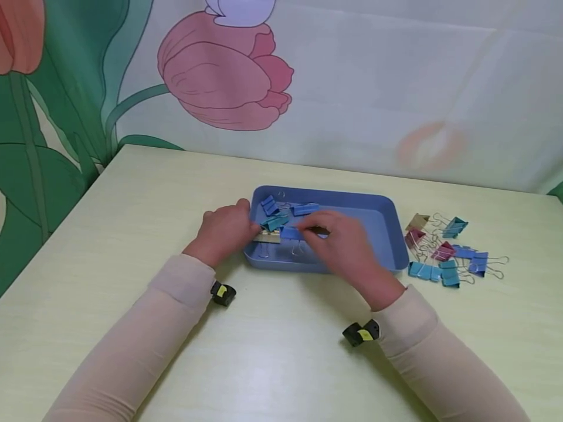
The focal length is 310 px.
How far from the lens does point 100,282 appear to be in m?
0.49

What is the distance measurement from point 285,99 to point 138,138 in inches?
13.63

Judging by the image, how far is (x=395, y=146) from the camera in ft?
2.12

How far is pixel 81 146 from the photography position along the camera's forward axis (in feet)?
1.96

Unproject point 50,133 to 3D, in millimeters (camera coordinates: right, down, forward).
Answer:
(-357, -134, 502)

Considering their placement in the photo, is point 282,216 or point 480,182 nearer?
point 282,216

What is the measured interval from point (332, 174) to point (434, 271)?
1.007 ft

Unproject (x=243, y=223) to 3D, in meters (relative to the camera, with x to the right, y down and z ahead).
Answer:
(-0.055, 0.021, 0.467)

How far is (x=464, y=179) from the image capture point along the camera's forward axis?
2.275 ft

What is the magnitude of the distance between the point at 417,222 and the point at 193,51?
1.669 ft

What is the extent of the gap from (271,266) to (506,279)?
0.41 metres

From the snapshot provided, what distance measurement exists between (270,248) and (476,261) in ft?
1.22

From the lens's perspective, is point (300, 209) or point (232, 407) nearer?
point (232, 407)

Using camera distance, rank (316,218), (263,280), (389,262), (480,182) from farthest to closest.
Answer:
1. (480,182)
2. (389,262)
3. (263,280)
4. (316,218)

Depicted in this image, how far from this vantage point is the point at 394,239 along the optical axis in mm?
563

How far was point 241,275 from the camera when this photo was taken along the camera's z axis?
0.50 metres

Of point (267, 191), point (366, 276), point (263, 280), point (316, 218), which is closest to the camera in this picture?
point (366, 276)

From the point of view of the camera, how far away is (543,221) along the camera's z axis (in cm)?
65.2

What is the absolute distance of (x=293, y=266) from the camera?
49.3cm

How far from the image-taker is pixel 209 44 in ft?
1.67

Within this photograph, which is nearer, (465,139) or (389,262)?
(389,262)

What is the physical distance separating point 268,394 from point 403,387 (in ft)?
0.57

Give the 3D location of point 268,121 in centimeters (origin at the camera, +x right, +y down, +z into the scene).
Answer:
(-2.5, -19.6, 61.4)
